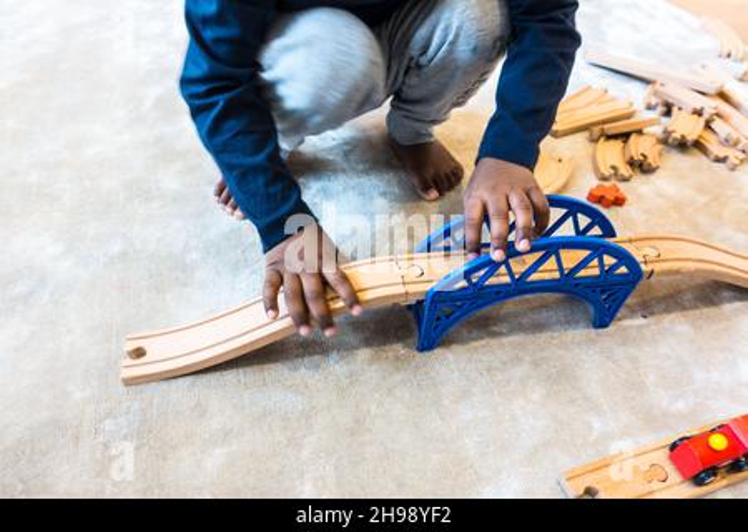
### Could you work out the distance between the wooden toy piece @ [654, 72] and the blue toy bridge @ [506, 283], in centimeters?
About 47.1 cm.

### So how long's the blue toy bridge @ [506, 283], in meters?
I'd guess 0.183 m.

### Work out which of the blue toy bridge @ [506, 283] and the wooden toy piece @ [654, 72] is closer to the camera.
The blue toy bridge, it seems.

